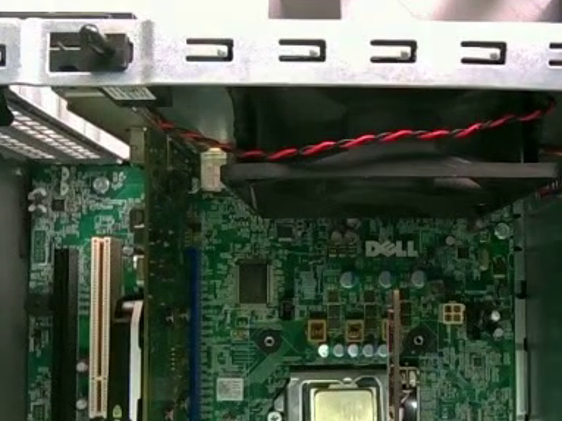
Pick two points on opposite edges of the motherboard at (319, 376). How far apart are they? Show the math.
Physical span ≈ 24.3 cm
Endpoints: (28, 376), (514, 376)
Apparent span = 514 - 28 = 486 px
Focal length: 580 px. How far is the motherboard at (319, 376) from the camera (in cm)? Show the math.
Distance from the camera = focal length × physical span / apparent span = 580 × 24.3 / 486 = 29.0 cm
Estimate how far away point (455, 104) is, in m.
0.154
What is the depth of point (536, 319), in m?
0.290
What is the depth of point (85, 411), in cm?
28.3
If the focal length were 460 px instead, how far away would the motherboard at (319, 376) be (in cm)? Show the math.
Distance from the camera = focal length × physical span / apparent span = 460 × 24.3 / 486 = 23.0 cm
